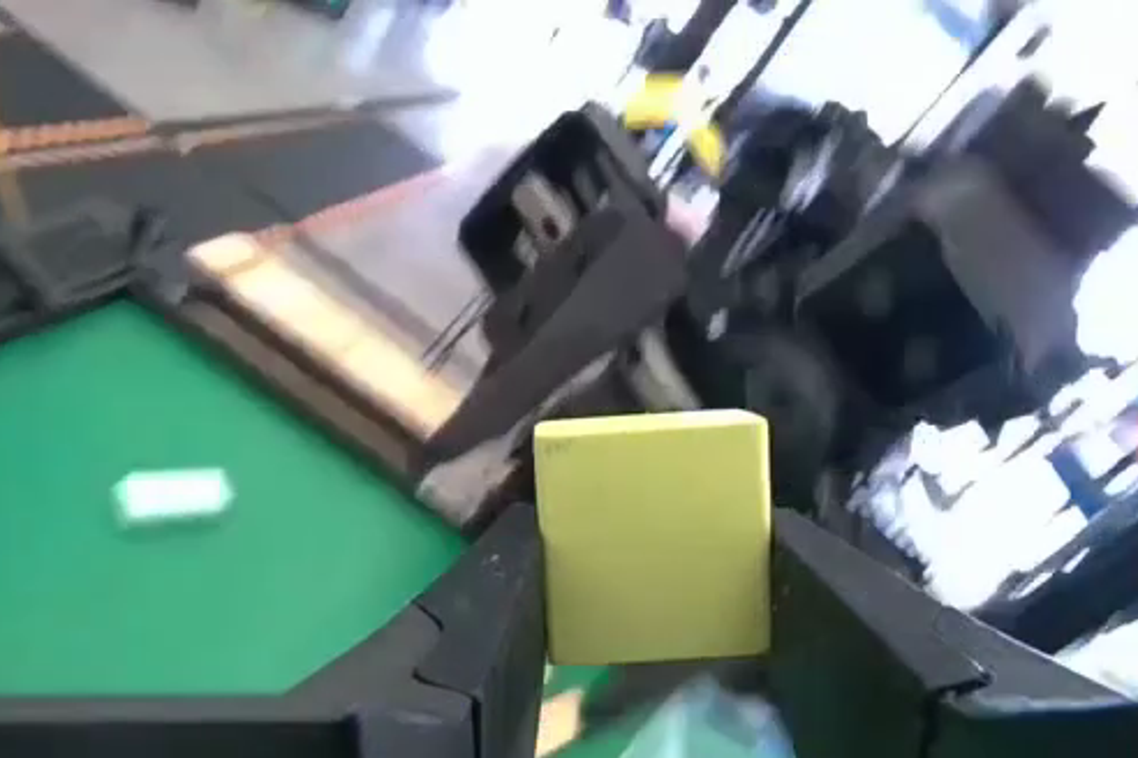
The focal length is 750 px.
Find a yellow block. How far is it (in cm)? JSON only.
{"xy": [651, 481], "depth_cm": 9.8}
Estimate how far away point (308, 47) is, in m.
3.86
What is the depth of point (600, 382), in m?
0.20
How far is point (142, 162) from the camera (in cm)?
227.6
